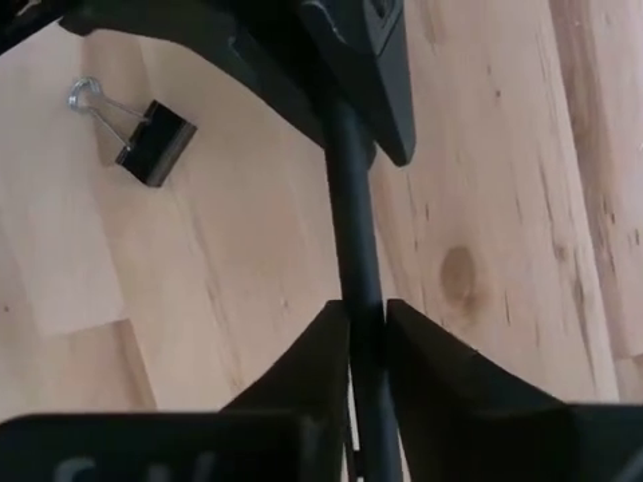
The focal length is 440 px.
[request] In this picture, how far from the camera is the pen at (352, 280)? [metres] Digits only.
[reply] 0.099
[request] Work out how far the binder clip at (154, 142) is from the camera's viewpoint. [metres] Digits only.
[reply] 0.182
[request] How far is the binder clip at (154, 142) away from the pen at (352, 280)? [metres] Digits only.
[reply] 0.123
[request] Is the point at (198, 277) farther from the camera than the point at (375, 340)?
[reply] Yes
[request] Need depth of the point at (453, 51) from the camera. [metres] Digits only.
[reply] 0.191
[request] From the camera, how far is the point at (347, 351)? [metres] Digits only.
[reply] 0.082
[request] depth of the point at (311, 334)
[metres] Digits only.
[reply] 0.084
